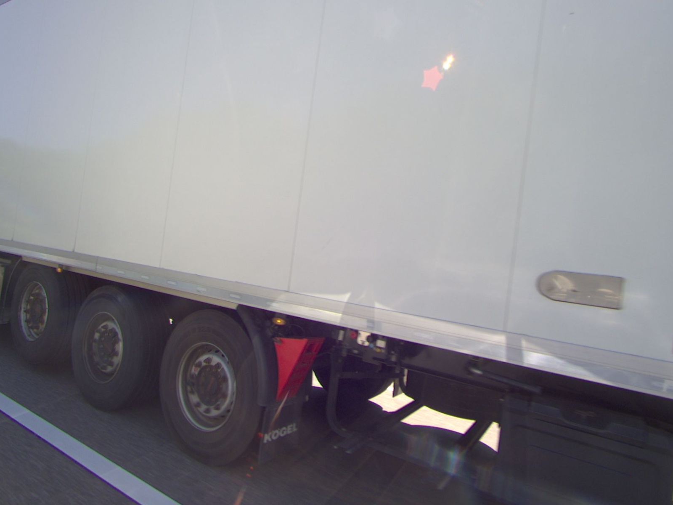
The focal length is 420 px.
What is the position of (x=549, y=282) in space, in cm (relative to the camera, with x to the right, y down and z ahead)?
(92, 13, 177)

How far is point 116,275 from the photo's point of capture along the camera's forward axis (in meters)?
3.37

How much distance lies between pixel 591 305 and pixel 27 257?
4.87 m

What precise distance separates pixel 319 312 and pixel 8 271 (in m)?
4.02

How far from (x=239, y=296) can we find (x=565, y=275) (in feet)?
6.10

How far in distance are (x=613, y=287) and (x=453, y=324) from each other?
0.67 m

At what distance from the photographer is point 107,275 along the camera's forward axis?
3442mm

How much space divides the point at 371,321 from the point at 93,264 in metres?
2.72

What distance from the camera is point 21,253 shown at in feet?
14.1

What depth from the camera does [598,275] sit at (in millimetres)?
1690

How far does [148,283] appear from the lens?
3.14 m

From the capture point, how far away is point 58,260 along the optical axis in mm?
3874

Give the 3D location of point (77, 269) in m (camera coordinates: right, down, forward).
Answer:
(-2.28, 0.15, 3.69)

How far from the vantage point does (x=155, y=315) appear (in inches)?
134

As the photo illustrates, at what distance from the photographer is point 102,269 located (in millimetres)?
3482

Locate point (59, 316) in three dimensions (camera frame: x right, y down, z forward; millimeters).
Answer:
(-2646, 592, 3988)

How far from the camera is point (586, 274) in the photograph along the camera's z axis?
171 cm

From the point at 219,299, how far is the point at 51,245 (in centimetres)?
220

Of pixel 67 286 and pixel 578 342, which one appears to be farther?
pixel 67 286
